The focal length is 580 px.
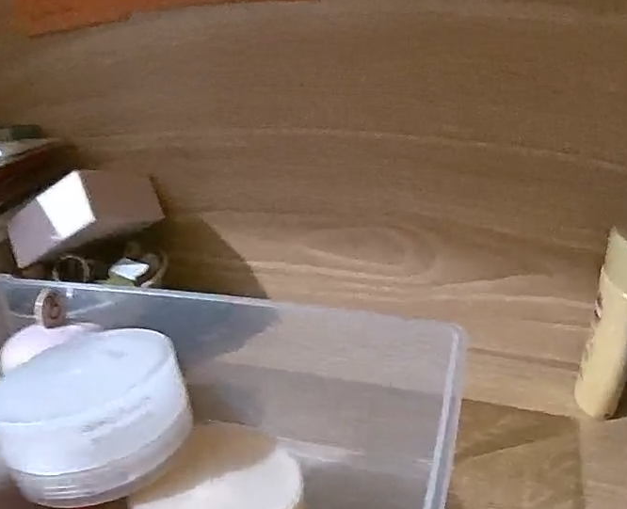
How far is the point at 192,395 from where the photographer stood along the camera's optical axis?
29.1 centimetres

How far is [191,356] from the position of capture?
279 mm

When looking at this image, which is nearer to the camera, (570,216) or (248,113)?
(570,216)

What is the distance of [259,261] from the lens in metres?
0.376

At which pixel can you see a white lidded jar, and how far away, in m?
(91, 411), 0.149 m

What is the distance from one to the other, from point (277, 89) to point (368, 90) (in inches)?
2.07

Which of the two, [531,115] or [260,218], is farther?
[260,218]

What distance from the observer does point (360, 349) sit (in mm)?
251

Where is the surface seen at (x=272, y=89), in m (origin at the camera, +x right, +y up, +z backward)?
(-0.021, 0.097, -0.333)

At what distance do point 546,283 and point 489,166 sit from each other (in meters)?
0.076

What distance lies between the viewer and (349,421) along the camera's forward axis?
10.53 inches

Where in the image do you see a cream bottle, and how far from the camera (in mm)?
(618,326), 266 mm

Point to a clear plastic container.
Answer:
[440, 439]

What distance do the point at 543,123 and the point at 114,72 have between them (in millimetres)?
258

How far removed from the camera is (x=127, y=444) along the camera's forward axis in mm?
152

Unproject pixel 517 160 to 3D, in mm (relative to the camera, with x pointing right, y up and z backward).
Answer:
(112, 56, -308)

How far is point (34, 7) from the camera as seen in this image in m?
0.348

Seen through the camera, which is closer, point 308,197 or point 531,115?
point 531,115

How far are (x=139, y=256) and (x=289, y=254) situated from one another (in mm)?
93

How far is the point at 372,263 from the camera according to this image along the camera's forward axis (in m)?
0.356
